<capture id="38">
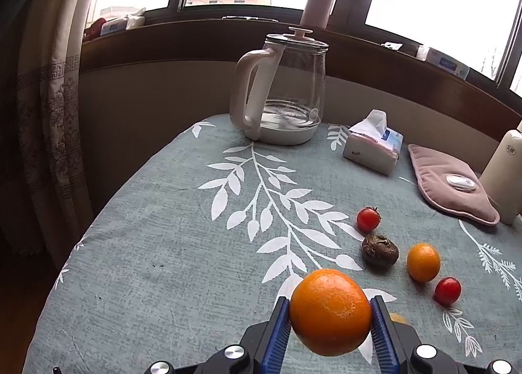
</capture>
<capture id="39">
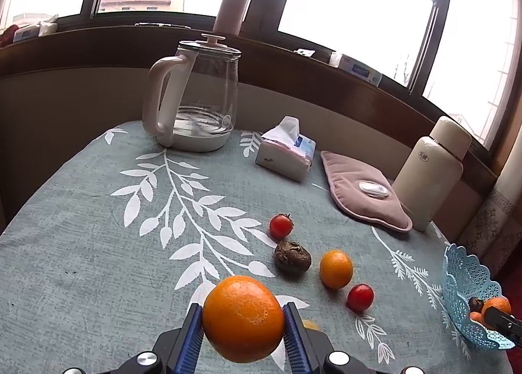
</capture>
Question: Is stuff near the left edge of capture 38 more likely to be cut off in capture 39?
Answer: yes

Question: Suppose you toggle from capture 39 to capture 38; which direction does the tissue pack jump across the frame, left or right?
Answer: right

